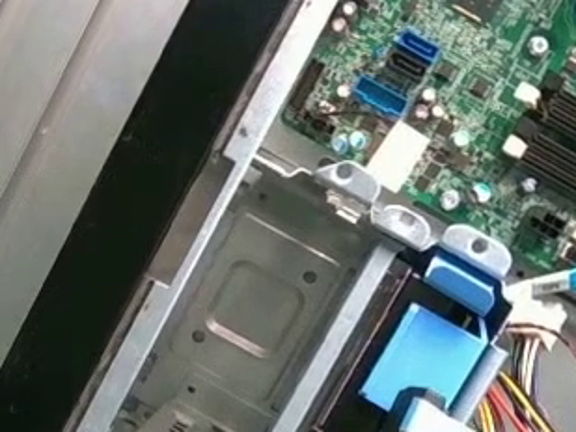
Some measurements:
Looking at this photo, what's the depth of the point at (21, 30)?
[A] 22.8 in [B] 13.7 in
B
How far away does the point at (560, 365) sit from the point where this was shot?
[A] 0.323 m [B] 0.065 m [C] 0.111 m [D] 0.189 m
A
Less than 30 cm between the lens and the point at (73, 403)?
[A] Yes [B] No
A
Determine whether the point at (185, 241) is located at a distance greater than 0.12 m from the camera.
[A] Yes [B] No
A
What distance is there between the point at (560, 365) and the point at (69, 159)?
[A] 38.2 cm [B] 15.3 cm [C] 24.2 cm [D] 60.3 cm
C
